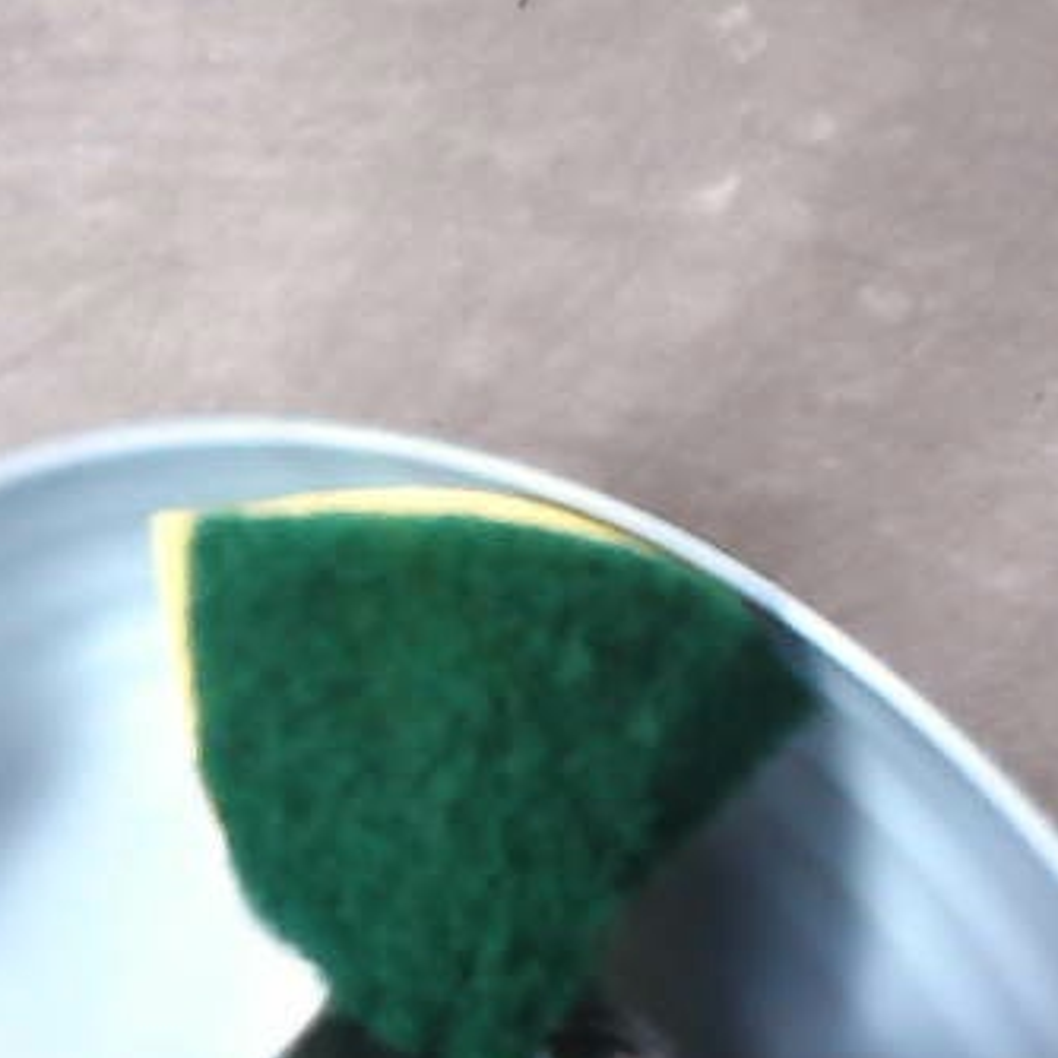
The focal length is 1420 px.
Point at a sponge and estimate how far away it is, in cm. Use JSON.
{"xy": [470, 704], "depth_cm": 10.9}
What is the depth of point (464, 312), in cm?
42.6
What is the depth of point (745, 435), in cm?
37.4
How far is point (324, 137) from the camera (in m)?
0.487
